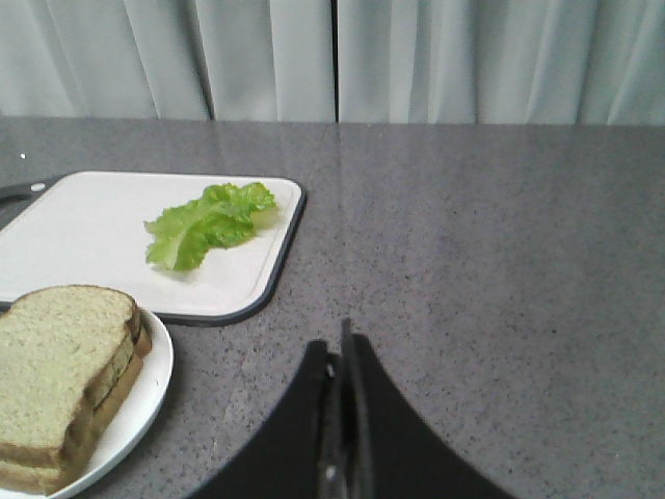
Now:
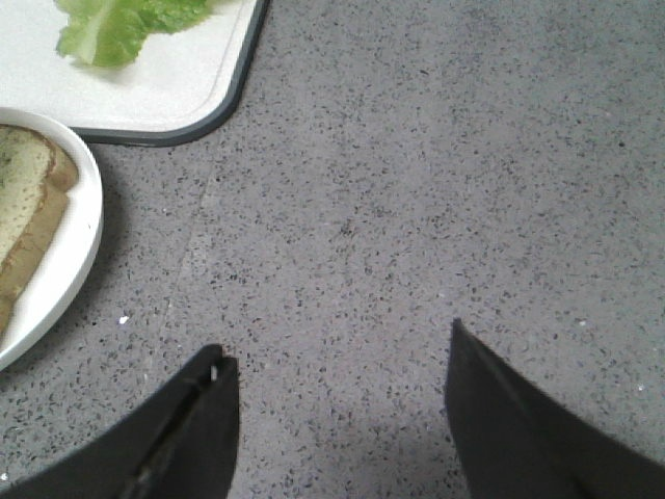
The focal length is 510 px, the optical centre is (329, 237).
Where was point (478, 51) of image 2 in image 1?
[446, 264]
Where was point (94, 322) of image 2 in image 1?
[156, 455]
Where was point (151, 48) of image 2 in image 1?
[211, 258]
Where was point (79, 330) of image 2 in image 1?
[144, 461]
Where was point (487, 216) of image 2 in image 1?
[457, 380]
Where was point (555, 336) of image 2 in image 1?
[510, 471]
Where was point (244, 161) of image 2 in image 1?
[275, 337]
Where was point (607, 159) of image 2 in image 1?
[543, 341]
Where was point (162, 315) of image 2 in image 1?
[208, 450]
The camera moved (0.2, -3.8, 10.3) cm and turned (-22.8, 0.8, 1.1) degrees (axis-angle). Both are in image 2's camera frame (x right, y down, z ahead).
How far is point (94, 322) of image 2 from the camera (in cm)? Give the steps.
Match in image 1: (156, 455)
Lens distortion: small
Corrected for the turn = (156, 455) rotated by (22.8, -0.8, -1.1) degrees = (165, 244)
Shift in y = 244 − 322 = -78 px
Pixels from centre = 244 − 237 = 7 px
Depth = (focal length × move down − pixels from centre × move ahead) / shift = (510 × (-3.8) − 7 × 10.3) / (-78) = (-1938 − 72.1) / (-78) = -2010.1 / (-78) = 25.8 cm
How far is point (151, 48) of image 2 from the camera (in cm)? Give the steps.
Match in image 1: (211, 258)
Lens distortion: small
Corrected for the turn = (211, 258) rotated by (22.8, -0.8, -1.1) degrees = (194, 49)
Shift in x = 194 − 151 = 43 px
Pixels from centre = 194 − 329 = -135 px
Depth = (focal length × move right − pixels from centre × move ahead) / shift = (510 × 0.2 − (-135) × 10.3) / 43 = (102 − (-1390.5)) / 43 = 1492.5 / 43 = 34.7 cm
